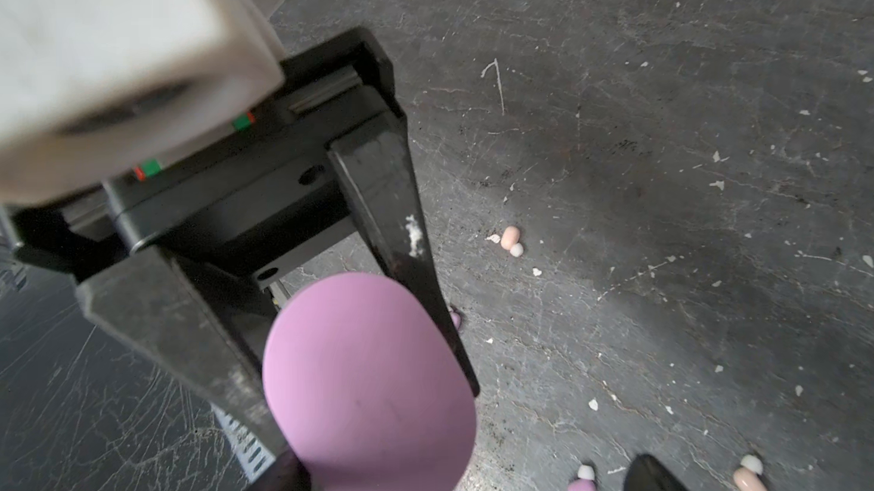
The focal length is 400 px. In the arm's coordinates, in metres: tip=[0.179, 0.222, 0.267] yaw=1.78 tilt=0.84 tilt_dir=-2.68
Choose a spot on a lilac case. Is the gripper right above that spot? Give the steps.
Lilac case: pixel (368, 398)
Where the gripper would land: (474, 466)
Error right in the image ≈ -0.020 m
Error up in the image ≈ 0.015 m
Image right, in the arm's axes = (cos(yaw), sin(yaw)) = (cos(1.78), sin(1.78)) = (-0.208, 0.978)
Image up, in the arm's axes = (-sin(yaw), cos(yaw)) = (-0.978, -0.208)
Move = error right × image right + error up × image up = -0.020 × (-0.208, 0.978) + 0.015 × (-0.978, -0.208) = (-0.011, -0.023) m
Target = tip + move = (0.179, 0.222) + (-0.011, -0.023) = (0.168, 0.199) m
Length of the move = √((-0.011)² + (-0.023)²) = 0.025 m
Lined up (within 0.02 m)? 0.025 ≥ 0.02, so no
